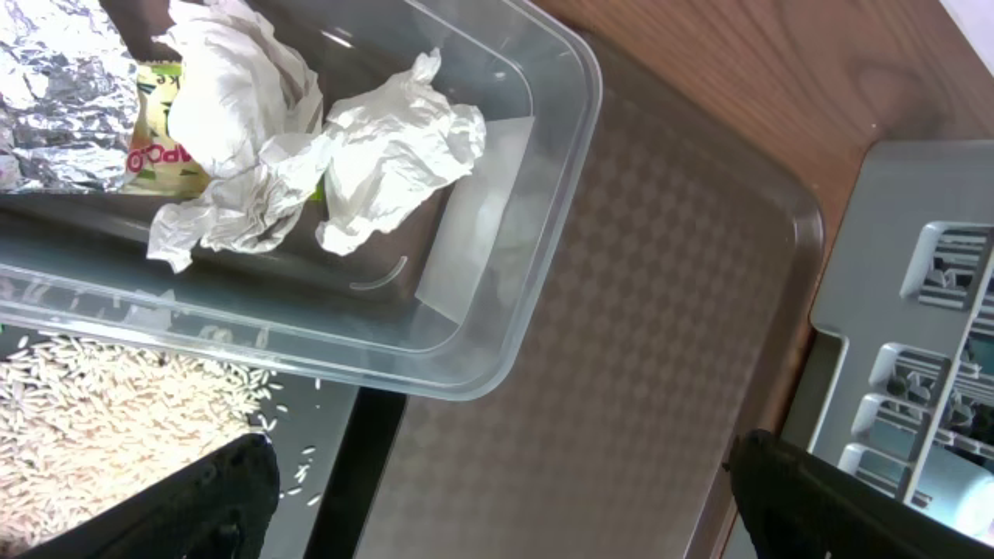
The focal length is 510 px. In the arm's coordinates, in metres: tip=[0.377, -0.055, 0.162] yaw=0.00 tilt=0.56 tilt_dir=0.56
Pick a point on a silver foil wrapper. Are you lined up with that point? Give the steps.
Silver foil wrapper: pixel (67, 64)
Going straight down, the gripper lands at: (371, 335)
Offset right in the picture ≈ -0.088 m
Offset up in the picture ≈ 0.092 m
Picture right, in the arm's axes = (cos(yaw), sin(yaw)) = (cos(0.00), sin(0.00)) = (1.000, 0.000)
Picture up, in the arm's axes = (-sin(yaw), cos(yaw)) = (0.000, 1.000)
Move = offset right × picture right + offset up × picture up = -0.088 × (1.000, 0.000) + 0.092 × (0.000, 1.000) = (-0.088, 0.092) m
Goal = tip + move = (0.377, -0.055) + (-0.088, 0.092) = (0.289, 0.037) m
Length of the move = √((-0.088)² + 0.092²) = 0.127 m
Lined up (within 0.02 m)? 0.127 ≥ 0.02, so no
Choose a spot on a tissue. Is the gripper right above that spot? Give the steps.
Tissue: pixel (406, 138)
Going straight down, the gripper lands at: (371, 335)
Offset right in the picture ≈ 0.017 m
Offset up in the picture ≈ 0.069 m
Picture right, in the arm's axes = (cos(yaw), sin(yaw)) = (cos(0.00), sin(0.00)) = (1.000, 0.000)
Picture up, in the arm's axes = (-sin(yaw), cos(yaw)) = (0.000, 1.000)
Move = offset right × picture right + offset up × picture up = 0.017 × (1.000, 0.000) + 0.069 × (0.000, 1.000) = (0.017, 0.069) m
Goal = tip + move = (0.377, -0.055) + (0.017, 0.069) = (0.394, 0.014) m
Length of the move = √(0.017² + 0.069²) = 0.071 m
Lined up (within 0.02 m)? 0.071 ≥ 0.02, so no
